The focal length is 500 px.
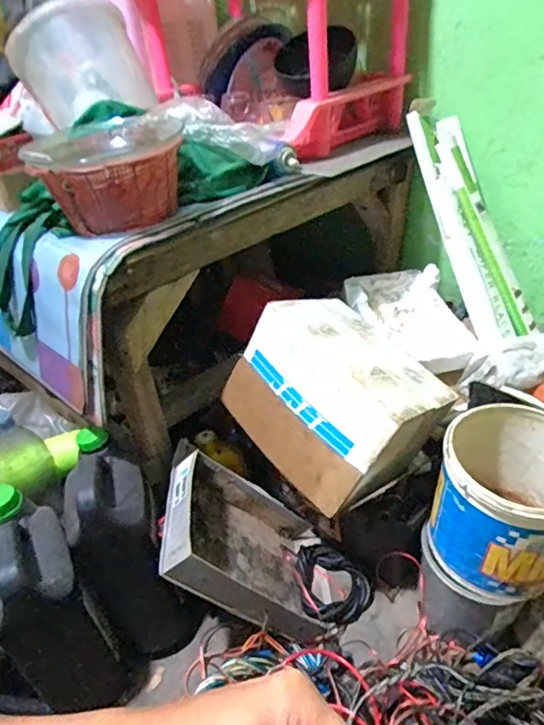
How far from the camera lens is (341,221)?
3.584ft

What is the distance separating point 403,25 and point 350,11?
0.550 ft

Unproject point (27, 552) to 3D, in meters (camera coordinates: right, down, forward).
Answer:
(-0.294, 0.229, 0.611)

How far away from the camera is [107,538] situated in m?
0.69

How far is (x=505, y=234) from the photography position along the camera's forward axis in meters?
0.98

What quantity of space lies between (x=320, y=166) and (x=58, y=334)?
49.5 centimetres

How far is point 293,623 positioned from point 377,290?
65.1cm

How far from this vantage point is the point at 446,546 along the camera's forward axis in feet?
2.24

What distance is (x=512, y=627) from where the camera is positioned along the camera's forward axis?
0.73 m

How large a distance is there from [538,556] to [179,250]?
23.49 inches

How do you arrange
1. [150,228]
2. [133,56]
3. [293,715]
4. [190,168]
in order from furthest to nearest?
[133,56], [190,168], [150,228], [293,715]

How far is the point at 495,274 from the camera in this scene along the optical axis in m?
0.92

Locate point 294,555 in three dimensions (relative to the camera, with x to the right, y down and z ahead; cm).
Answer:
(4.0, 34.3, 89.1)

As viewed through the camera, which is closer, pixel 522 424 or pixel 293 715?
pixel 293 715

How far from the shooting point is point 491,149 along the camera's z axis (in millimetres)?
929

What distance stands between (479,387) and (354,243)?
0.51m

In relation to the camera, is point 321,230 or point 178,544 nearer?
point 178,544

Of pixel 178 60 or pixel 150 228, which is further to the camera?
pixel 178 60

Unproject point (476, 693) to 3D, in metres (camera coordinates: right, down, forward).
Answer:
(0.250, 0.405, 0.604)

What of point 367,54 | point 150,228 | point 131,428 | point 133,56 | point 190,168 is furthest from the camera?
point 367,54

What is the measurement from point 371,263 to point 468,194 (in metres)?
0.30

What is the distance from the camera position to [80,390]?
716 mm

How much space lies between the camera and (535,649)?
2.285 ft
